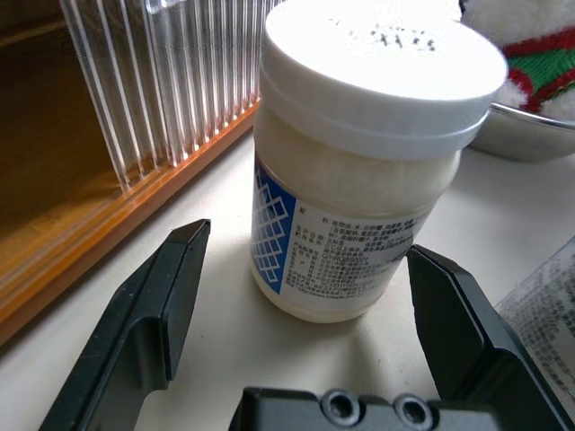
What's the z-distance of the bottle at pixel (359, 162) from the camera? -> 76 mm
does the spot at (32, 310) sit closer to the lens than the spot at (312, 147) does
Yes or no? -> no
Order the spot at (238, 180) and the spot at (122, 344) by distance to the camera: which is closest? -> the spot at (122, 344)
I'm trying to tell which is farther from the camera, the spot at (274, 338) or the spot at (501, 75). -> the spot at (274, 338)
Estimate the true distance between the spot at (32, 310) and the bottle at pixel (359, 162). -> 118 mm
What distance separates the spot at (32, 338) from the camera? -> 118 mm
